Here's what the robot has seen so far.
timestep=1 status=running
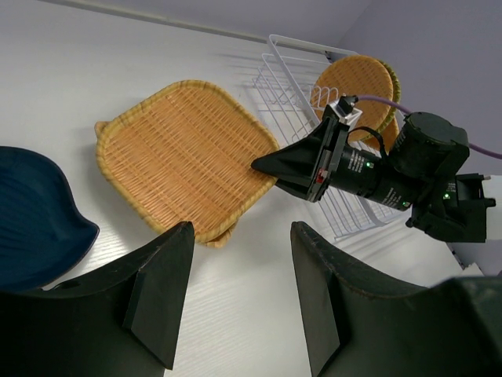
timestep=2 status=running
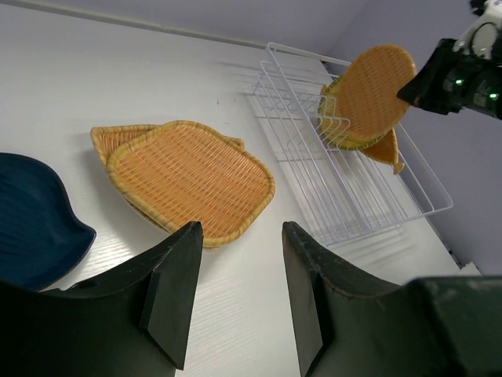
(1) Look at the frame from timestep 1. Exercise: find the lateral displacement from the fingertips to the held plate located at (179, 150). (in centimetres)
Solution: Left by 8.7 centimeters
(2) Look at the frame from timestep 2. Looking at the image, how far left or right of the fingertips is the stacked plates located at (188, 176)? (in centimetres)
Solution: Left by 7.7 centimeters
